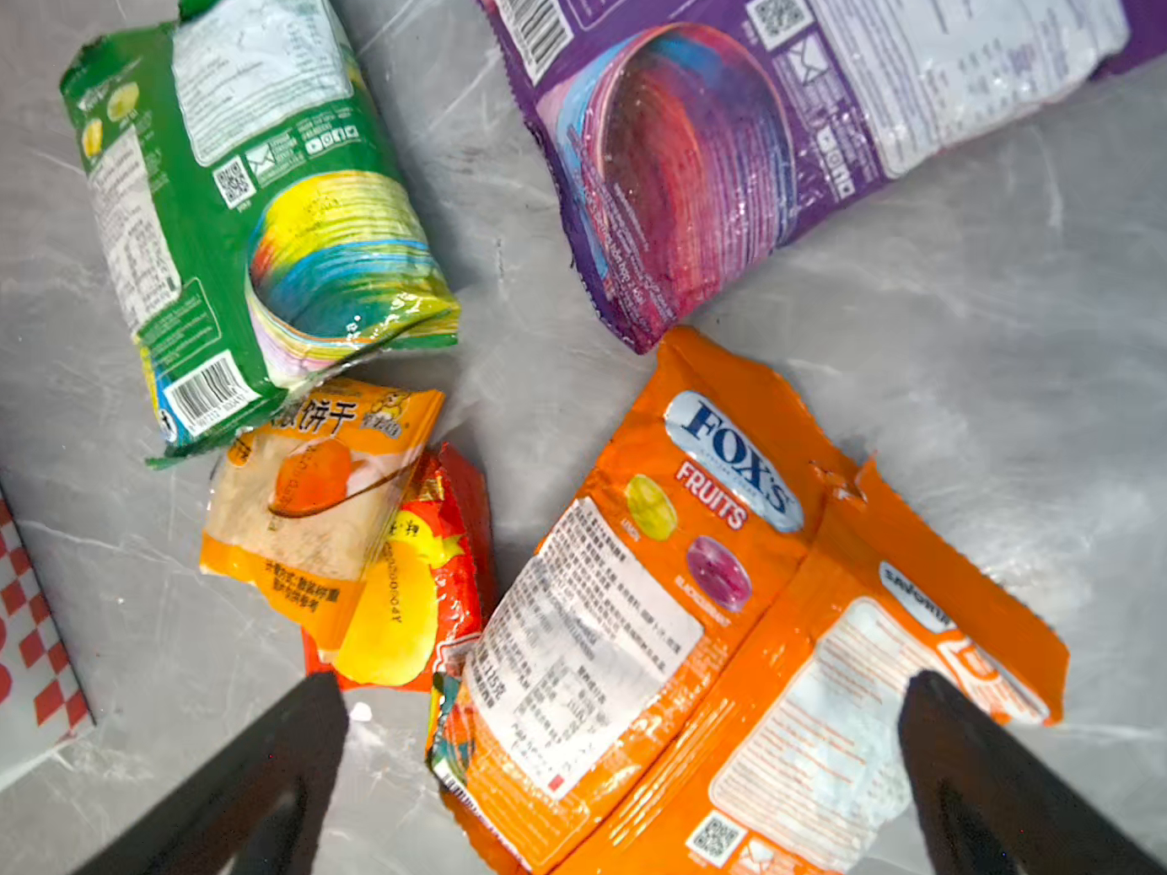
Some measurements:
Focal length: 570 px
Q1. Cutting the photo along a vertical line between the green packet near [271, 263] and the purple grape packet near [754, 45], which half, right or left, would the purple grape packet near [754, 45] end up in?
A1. right

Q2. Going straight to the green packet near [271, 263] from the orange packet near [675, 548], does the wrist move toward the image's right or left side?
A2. left

